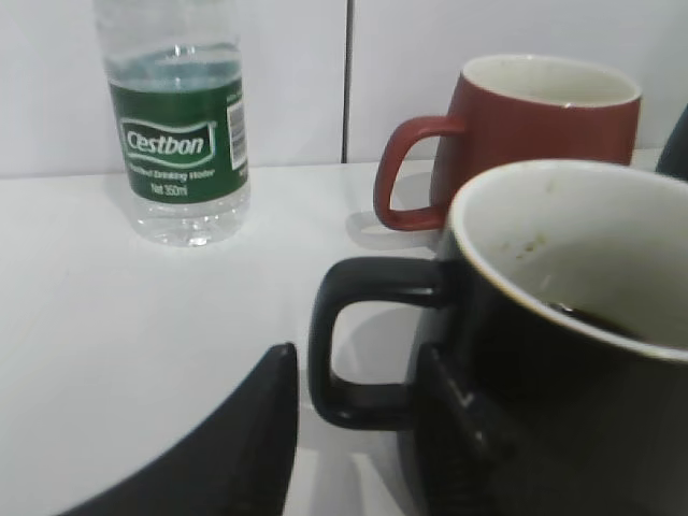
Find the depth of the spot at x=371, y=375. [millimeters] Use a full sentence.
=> The camera sees the spot at x=371, y=375 at a depth of 199 millimeters.
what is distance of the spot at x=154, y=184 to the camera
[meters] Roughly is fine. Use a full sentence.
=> The distance between the lens and the spot at x=154, y=184 is 0.24 meters.
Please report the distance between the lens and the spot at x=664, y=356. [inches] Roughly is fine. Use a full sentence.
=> The depth of the spot at x=664, y=356 is 4 inches.
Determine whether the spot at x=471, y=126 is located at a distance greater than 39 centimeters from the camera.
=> no
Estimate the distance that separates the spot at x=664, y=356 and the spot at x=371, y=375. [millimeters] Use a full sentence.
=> As the crow flies, the spot at x=664, y=356 to the spot at x=371, y=375 is 122 millimeters.
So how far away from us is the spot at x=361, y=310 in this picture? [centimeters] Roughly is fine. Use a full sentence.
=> The spot at x=361, y=310 is at a depth of 23 centimeters.
